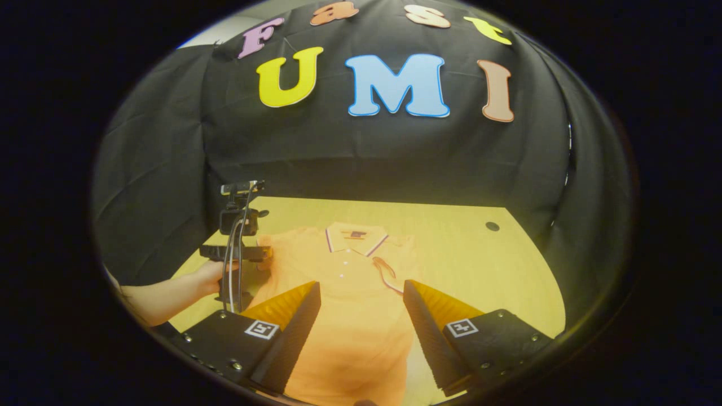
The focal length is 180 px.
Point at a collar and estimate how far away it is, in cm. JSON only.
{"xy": [339, 230], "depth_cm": 50.4}
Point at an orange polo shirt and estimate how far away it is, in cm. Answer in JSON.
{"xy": [367, 317], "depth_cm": 27.6}
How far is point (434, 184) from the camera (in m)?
0.619
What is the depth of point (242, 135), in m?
0.634
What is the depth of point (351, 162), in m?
0.635
